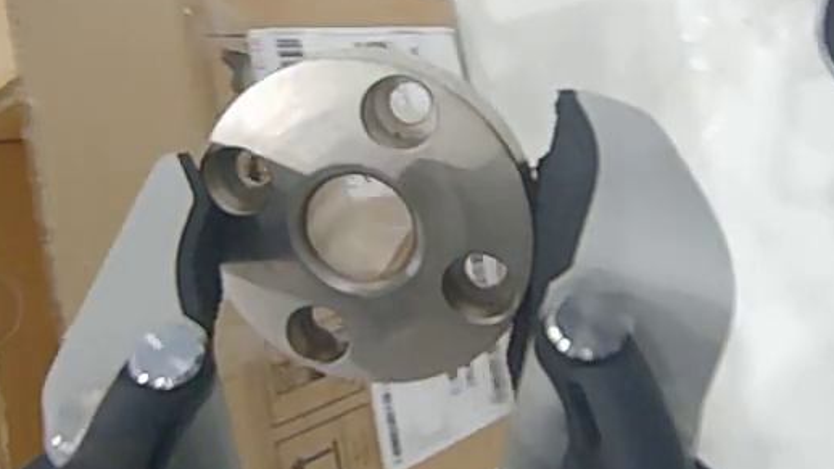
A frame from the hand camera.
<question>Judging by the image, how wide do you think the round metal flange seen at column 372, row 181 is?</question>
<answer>Approximately 4.4 centimeters.</answer>
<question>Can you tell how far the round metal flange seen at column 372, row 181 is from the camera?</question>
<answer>Roughly 11.8 centimeters.</answer>
